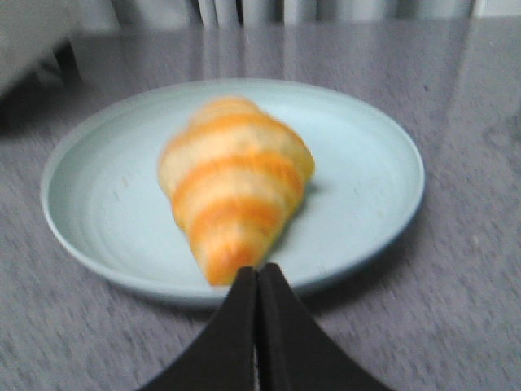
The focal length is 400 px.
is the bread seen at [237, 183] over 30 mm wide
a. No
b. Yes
b
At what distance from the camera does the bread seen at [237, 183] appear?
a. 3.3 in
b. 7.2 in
b
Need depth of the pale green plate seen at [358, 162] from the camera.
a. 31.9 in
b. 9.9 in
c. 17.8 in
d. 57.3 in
b
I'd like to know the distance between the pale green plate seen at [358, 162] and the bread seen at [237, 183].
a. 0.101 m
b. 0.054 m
a
